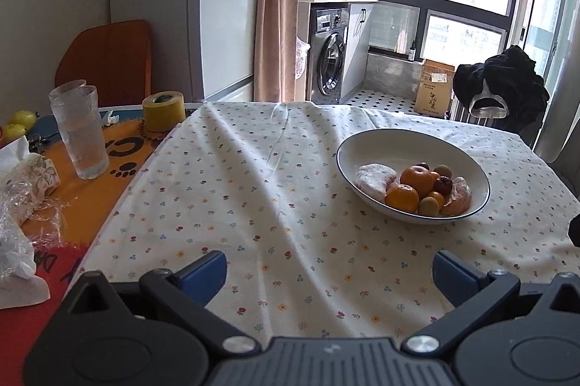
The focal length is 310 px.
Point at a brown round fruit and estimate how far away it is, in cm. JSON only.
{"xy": [415, 176], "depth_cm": 37.6}
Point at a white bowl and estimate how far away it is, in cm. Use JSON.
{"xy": [398, 149], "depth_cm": 46.6}
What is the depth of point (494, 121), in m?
1.254
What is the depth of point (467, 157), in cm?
43.1
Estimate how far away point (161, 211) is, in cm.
33.1
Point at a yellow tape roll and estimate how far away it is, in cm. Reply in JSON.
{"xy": [164, 107], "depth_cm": 48.0}
